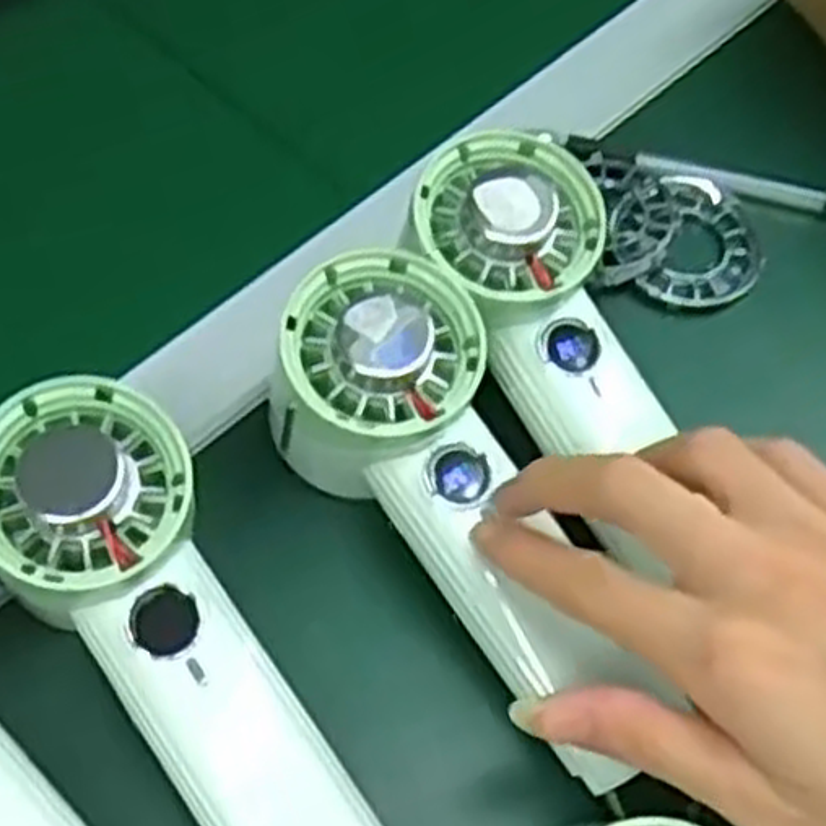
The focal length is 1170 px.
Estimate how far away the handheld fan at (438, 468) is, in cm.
36.2
